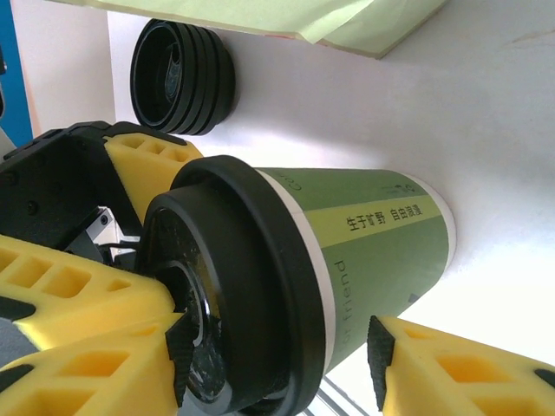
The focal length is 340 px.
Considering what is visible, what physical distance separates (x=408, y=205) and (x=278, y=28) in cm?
8.5

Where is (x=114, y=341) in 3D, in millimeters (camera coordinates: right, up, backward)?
(-35, -29, -73)

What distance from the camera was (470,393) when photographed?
0.185ft

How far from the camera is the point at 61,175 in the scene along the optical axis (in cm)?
15.9

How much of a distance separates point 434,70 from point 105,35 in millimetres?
681

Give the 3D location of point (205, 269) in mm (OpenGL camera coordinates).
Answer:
(-18, -16, -88)

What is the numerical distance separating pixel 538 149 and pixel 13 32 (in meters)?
0.74

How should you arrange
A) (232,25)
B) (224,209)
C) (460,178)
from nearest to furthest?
(224,209), (232,25), (460,178)

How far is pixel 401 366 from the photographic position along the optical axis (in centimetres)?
7.1

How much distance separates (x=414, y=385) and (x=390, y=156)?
0.441ft

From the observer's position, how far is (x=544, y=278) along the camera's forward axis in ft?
0.44

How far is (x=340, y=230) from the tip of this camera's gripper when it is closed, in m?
0.04

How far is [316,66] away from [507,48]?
0.11m

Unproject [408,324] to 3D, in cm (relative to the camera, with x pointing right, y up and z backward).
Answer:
(3.2, -2.8, -8.2)

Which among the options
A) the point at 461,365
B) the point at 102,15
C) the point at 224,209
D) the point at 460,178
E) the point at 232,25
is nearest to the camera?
the point at 461,365

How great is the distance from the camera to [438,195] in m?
0.16

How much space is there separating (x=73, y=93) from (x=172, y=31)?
49.4 centimetres

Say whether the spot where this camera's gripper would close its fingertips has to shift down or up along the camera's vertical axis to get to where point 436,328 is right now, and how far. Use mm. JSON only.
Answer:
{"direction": "down", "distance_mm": 28}

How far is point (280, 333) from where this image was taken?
0.09 metres

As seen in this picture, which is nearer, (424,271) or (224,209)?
(224,209)

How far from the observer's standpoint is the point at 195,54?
25.0cm

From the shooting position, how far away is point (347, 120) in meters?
0.20

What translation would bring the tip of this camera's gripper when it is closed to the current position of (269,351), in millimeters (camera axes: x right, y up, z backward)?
(-3, -3, 6)

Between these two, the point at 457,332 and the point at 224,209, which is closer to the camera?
the point at 224,209

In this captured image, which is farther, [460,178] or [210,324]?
[460,178]

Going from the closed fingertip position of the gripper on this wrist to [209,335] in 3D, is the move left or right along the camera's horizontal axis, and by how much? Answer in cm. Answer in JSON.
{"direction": "left", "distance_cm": 1.9}

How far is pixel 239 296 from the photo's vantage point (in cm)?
8.4
